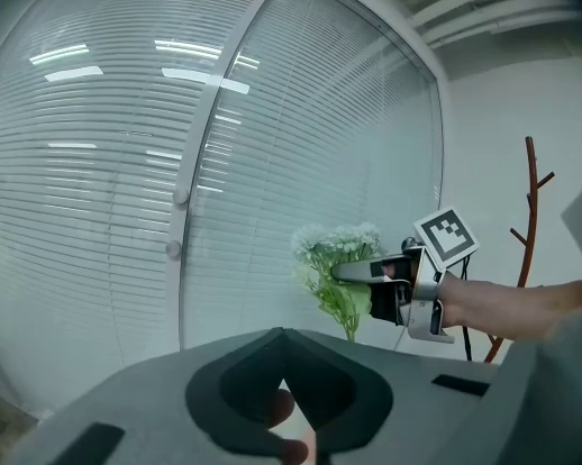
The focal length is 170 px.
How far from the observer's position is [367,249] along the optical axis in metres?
0.243

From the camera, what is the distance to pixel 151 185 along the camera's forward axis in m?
0.285

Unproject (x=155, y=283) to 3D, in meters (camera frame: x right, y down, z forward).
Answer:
(-0.304, 0.111, 0.306)

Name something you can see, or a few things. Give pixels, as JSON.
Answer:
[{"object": "vase", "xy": [282, 410]}]

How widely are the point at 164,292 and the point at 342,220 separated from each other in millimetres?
507

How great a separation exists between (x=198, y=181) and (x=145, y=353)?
0.469 metres

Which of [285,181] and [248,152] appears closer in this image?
[248,152]

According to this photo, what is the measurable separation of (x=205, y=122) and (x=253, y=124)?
111 millimetres

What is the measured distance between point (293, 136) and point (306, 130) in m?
0.042

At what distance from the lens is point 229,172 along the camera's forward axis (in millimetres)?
356

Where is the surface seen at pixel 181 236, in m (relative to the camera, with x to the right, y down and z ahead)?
(-0.230, 0.005, 0.318)

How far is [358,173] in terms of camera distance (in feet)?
1.658

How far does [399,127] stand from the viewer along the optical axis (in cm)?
57.5

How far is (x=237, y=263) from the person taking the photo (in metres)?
0.388

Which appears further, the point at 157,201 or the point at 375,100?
the point at 375,100

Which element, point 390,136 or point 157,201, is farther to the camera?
point 390,136

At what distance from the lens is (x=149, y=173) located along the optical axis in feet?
0.920

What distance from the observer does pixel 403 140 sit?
23.30 inches
